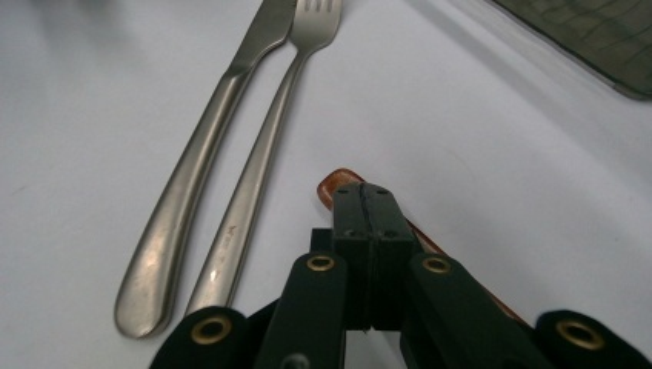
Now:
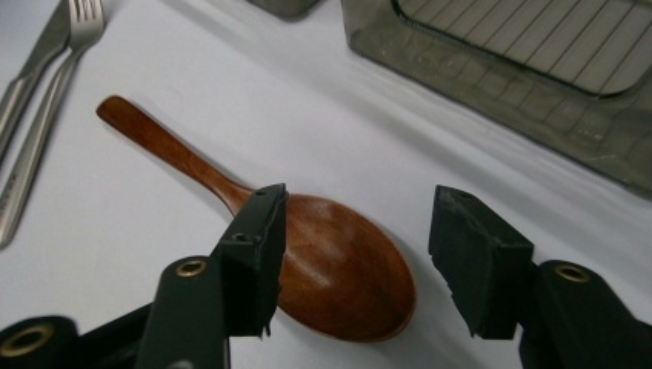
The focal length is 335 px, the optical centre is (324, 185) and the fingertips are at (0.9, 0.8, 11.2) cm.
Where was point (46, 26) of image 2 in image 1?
[261, 6]
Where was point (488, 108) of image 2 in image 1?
out of view
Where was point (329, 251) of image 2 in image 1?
out of view
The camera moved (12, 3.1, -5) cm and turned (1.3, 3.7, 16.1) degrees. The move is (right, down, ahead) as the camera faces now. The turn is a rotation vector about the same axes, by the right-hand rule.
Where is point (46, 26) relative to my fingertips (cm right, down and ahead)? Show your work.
Match in image 1: (261, 6)
Lens distortion: small
With the camera's turn undone = (261, 6) rotated by (-1.3, -3.7, -16.1) degrees = (193, 40)
Parallax in x = 193 - 46 = 147 px
Pixels from centre = 193 - 324 = -131 px
Depth = (focal length * move right - pixels from centre * move ahead) / parallax = (335 * 12 - (-131) * (-5)) / 147 = (4020 - 655) / 147 = 3365 / 147 = 22.9 cm
Right of the camera: about -19.2 cm
Down from the camera: about -11.0 cm
Offset = (right, down, depth) - fingertips = (-19.2, -11.0, 22.9) - (0.9, 0.8, 11.2) = (-20.1, -11.8, 11.7) cm
If I closed now, would that point be between the fingertips? no
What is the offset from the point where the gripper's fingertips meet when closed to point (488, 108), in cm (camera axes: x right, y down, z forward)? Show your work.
Match in image 1: out of view, so can't triangulate
Depth: about 13.1 cm
Right of the camera = (x - centre x) * depth / focal length = (488 - 324) * 13.1 / 335 = 6.4 cm
Down from the camera = (y - centre y) * depth / focal length = (108 - 185) * 13.1 / 335 = -3.0 cm
Offset = (right, down, depth) - fingertips = (6.4, -3.0, 13.1) - (0.9, 0.8, 11.2) = (5.5, -3.8, 1.9) cm
If I closed now, would that point be between the fingertips? no
